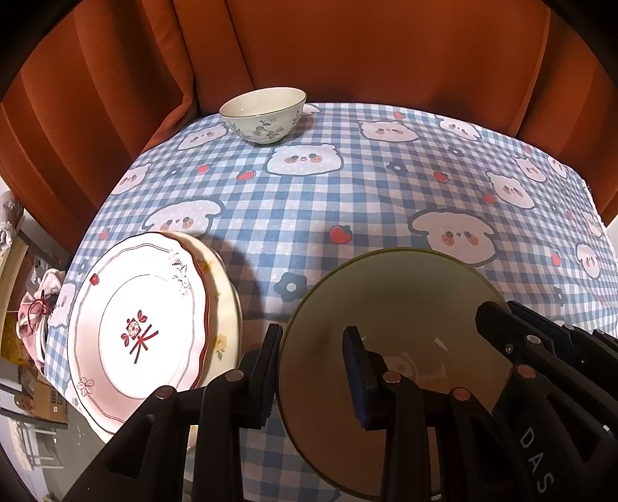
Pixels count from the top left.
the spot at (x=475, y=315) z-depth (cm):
10.6
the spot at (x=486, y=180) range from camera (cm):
27.3
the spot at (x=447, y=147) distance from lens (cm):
31.5
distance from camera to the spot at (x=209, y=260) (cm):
17.2
